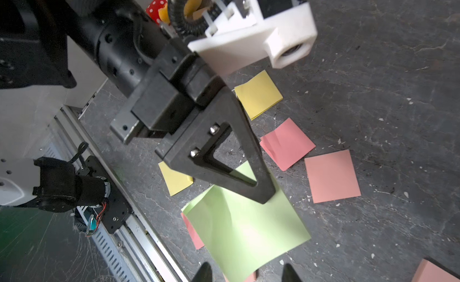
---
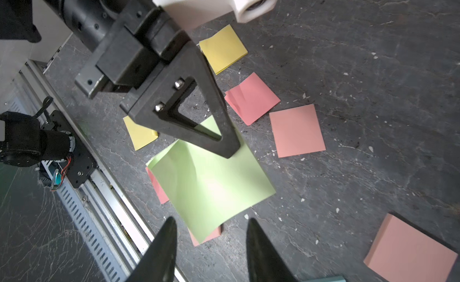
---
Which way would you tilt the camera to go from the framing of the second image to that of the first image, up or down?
up

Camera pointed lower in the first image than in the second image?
no

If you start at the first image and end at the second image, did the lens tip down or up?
down

